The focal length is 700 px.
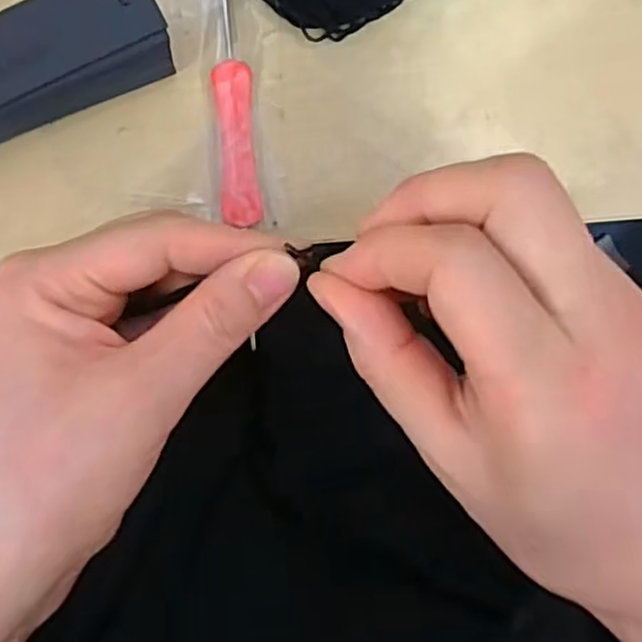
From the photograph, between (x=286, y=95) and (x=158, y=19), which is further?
(x=286, y=95)

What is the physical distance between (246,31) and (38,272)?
0.134m

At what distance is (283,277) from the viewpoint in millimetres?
208

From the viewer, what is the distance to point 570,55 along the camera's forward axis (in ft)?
0.928

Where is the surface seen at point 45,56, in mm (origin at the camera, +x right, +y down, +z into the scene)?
(-99, -96, 228)

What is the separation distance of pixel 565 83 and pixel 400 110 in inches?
2.72

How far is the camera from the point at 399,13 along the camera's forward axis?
272 millimetres

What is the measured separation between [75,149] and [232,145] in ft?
0.201

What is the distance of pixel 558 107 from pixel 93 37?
0.187m

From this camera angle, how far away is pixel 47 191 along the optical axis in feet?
0.838

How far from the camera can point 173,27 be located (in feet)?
0.848

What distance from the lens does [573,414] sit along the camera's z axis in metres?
0.172

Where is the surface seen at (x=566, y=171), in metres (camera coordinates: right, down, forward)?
(0.097, -0.064, 0.286)

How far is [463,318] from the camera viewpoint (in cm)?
17.7

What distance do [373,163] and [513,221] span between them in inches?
4.35

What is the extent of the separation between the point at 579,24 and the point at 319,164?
124mm

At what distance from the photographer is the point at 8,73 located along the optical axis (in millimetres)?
225

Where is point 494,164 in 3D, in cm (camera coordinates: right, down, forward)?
(4.4, -4.2, 18.1)

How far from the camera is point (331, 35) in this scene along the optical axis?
26.6 cm
